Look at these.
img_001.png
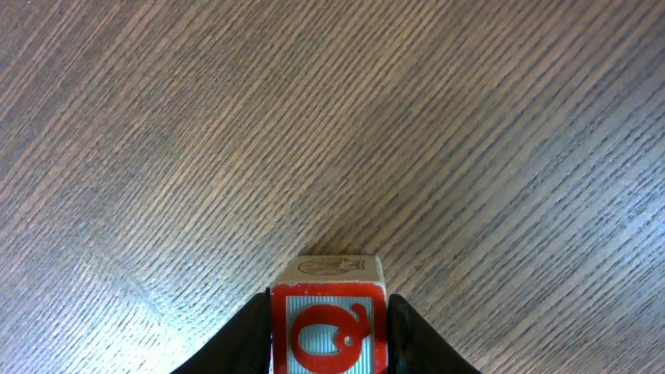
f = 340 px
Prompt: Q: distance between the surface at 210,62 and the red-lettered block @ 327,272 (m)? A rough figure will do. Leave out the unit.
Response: 0.08

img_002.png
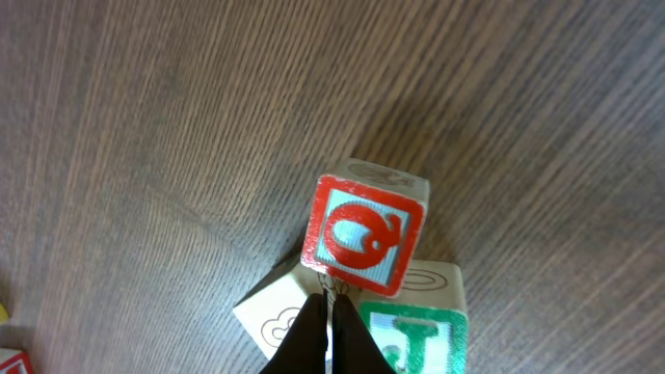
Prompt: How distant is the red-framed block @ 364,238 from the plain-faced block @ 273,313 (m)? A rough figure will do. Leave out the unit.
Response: 0.04

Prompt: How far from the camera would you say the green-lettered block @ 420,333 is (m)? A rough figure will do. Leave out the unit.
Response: 0.10

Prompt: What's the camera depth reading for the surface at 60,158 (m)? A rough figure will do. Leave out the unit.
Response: 0.16

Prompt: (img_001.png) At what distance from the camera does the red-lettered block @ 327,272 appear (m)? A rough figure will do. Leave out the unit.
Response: 0.09

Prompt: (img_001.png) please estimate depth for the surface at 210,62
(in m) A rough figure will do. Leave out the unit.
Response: 0.12

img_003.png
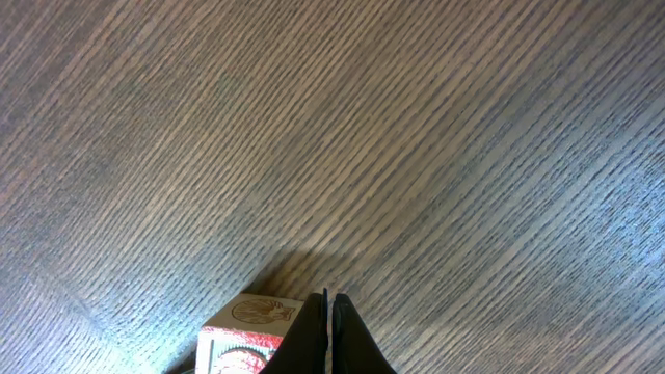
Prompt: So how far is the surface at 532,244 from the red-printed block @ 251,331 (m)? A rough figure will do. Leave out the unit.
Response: 0.10

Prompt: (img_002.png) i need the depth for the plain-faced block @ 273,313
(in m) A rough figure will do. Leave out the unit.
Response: 0.11

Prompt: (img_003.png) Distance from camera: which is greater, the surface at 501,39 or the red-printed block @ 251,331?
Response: surface at 501,39

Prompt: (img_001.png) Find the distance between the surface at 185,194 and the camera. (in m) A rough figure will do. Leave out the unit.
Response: 0.12

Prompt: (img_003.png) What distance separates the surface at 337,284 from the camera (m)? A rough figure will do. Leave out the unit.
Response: 0.12

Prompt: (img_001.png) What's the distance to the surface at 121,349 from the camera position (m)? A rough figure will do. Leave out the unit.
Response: 0.13

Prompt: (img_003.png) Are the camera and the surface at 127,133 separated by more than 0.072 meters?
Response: Yes

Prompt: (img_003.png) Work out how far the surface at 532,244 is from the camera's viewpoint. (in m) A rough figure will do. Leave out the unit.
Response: 0.12

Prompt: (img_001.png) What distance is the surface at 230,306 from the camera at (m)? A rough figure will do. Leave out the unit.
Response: 0.12

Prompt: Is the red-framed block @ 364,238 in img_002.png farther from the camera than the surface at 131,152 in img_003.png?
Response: No

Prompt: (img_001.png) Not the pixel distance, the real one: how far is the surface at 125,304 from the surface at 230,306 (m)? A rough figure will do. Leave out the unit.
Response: 0.04

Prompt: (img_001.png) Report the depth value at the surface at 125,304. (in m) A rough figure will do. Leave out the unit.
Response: 0.13

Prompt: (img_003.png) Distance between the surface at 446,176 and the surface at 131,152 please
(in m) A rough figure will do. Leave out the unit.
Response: 0.12

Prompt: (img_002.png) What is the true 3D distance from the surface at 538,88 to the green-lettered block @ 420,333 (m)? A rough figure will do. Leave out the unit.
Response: 0.08

